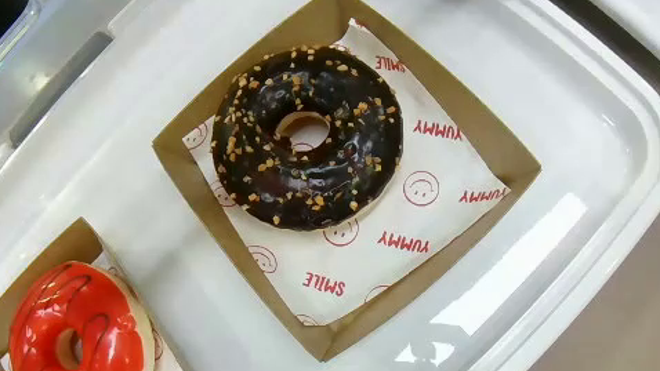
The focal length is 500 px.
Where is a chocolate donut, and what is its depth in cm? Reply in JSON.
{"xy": [312, 189], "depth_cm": 22.0}
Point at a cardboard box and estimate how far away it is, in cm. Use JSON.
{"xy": [322, 21], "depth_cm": 24.5}
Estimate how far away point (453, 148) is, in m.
0.237
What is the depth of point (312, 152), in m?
0.225
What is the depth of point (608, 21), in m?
0.234
